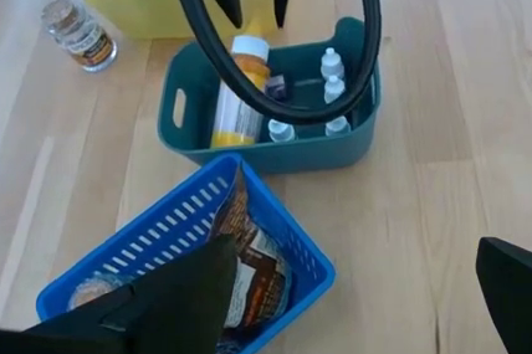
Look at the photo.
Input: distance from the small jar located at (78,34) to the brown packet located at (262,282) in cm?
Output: ~30.0 centimetres
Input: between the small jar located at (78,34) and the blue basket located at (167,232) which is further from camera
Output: The small jar.
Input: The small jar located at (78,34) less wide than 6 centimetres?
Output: Yes
